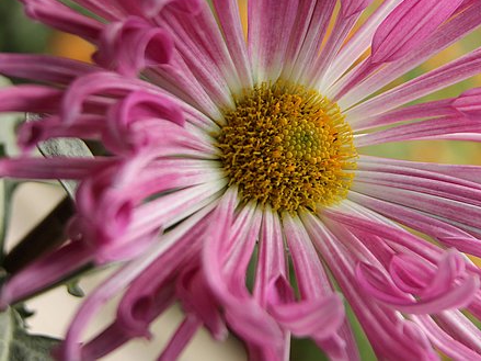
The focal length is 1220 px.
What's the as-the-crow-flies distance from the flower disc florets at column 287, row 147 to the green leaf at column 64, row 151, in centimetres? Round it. Close to 4 cm.
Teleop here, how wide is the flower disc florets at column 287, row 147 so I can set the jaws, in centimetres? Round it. Something like 2 cm.
